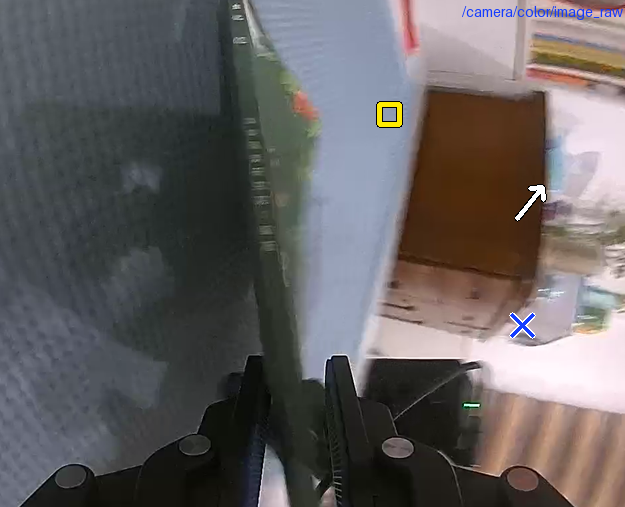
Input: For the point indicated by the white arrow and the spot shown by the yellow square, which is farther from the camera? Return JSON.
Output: {"answer": "point indicated by the white arrow"}
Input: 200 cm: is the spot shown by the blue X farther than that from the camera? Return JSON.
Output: {"answer": false}
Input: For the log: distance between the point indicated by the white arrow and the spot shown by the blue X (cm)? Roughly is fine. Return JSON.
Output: {"answer_cm": 82}
